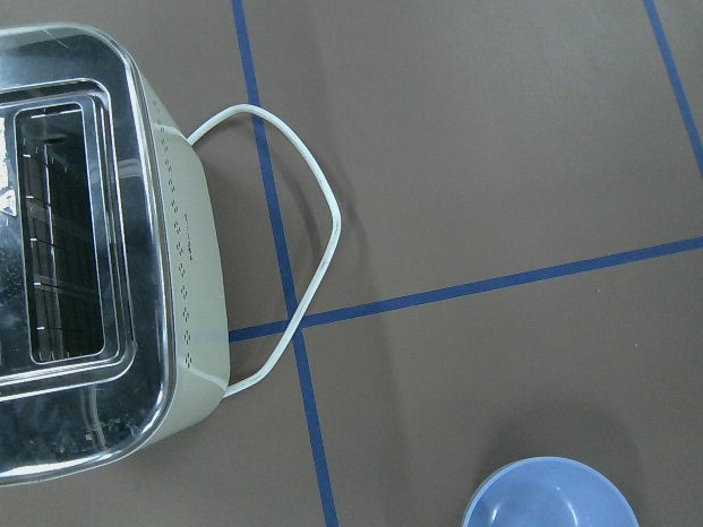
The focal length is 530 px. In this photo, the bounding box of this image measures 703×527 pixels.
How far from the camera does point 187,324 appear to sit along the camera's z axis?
0.310 meters

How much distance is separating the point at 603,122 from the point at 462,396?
0.289 m

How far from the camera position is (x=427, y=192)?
47.9 centimetres

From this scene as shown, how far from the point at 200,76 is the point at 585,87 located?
1.196ft

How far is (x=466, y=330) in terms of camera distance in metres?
0.459

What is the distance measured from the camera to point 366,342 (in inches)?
17.91

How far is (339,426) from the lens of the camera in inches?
17.41

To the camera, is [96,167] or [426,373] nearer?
[96,167]

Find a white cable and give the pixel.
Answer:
[336,221]

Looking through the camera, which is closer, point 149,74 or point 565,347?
point 565,347

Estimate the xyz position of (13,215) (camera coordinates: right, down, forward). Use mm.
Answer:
(-182, -26, 283)

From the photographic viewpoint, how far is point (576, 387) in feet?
1.486

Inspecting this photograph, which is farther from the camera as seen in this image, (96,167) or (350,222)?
(350,222)

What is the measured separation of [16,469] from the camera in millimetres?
257

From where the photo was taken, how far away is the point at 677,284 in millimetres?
470

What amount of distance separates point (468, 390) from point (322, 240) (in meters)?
0.182

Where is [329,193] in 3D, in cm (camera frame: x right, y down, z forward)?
(-1.9, -6.0, 45.5)

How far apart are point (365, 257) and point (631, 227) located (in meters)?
0.245
